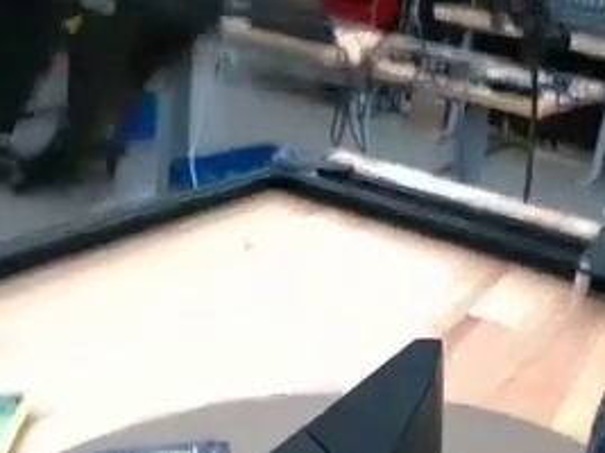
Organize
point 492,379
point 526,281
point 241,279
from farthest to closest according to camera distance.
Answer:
point 526,281
point 241,279
point 492,379

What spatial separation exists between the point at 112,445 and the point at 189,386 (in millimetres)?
59

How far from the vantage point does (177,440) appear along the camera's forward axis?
1.187 ft

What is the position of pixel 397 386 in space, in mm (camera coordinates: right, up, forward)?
(11, -19, 86)

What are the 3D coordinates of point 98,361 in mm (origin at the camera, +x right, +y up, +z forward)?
(-106, -73, 427)

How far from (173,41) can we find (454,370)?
25.9 centimetres

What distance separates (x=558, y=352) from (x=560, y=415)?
0.078 m

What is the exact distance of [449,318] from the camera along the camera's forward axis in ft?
1.659

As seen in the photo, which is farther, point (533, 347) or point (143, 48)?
point (533, 347)

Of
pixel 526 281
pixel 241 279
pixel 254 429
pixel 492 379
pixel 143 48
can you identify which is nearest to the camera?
pixel 143 48

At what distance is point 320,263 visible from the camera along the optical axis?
577mm

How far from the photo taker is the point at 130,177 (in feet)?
10.729

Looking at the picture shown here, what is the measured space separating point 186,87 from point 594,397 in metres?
2.714

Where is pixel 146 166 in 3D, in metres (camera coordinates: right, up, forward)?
(-0.642, 0.255, 3.403)

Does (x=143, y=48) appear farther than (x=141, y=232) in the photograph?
No

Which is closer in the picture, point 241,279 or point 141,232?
point 241,279

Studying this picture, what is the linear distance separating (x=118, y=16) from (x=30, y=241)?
0.932 ft

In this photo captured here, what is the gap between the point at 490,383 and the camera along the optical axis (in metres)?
0.427

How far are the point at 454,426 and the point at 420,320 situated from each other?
124 millimetres

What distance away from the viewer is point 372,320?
49.4cm

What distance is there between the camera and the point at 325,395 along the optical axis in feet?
1.332

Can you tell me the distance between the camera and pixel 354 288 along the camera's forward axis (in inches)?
21.17

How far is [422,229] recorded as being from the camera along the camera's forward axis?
65.8cm
